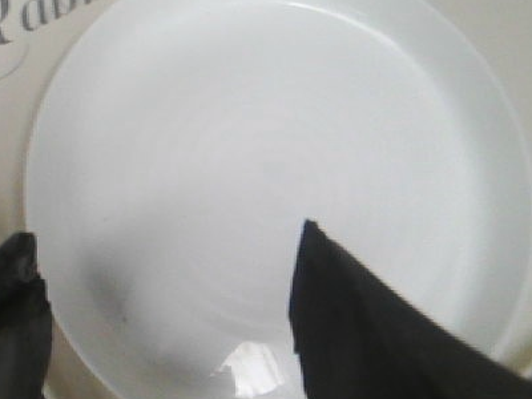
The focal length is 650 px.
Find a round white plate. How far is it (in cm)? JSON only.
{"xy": [262, 89], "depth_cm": 25.1}
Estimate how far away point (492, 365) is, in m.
0.076
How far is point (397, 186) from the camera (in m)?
0.249
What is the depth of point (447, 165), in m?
0.253
